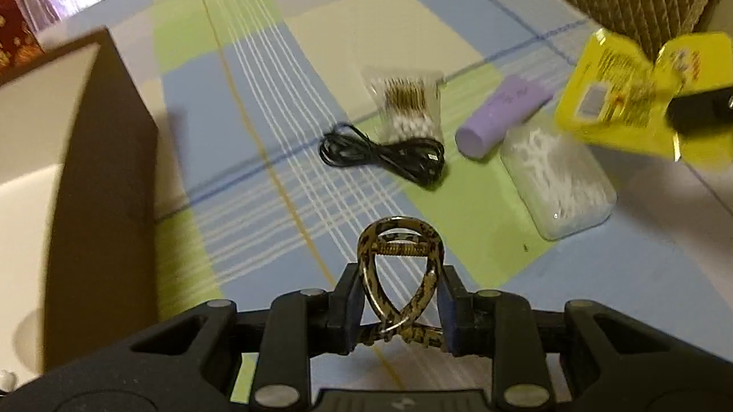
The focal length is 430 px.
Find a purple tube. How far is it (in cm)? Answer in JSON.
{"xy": [516, 100], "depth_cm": 34.3}
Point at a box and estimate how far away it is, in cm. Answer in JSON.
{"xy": [53, 141], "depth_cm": 29.8}
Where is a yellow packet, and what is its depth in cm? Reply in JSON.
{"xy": [617, 95], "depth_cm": 21.4}
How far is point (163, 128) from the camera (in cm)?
34.6
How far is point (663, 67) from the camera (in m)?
0.201
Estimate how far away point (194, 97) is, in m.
0.368
